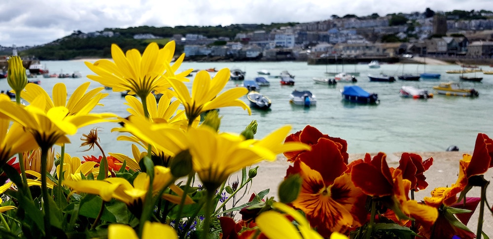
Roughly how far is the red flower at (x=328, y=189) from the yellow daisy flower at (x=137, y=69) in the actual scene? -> I get 0.144 metres.
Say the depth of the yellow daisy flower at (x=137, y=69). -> The yellow daisy flower at (x=137, y=69) sits about 0.353 metres away.
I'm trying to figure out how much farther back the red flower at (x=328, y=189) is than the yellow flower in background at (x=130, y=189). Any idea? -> Approximately 0.078 metres.
